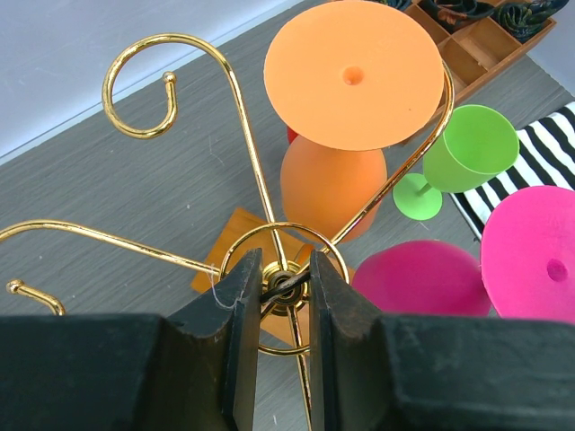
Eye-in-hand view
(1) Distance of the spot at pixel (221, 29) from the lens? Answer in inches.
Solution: About 23 inches.
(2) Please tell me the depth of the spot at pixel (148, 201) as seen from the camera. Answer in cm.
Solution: About 49 centimetres.
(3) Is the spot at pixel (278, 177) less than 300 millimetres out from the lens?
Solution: No.
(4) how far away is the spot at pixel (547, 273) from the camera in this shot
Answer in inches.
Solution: About 6 inches.
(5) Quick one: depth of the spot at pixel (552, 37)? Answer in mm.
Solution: About 611 millimetres.
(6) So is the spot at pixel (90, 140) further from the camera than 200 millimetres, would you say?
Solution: Yes.
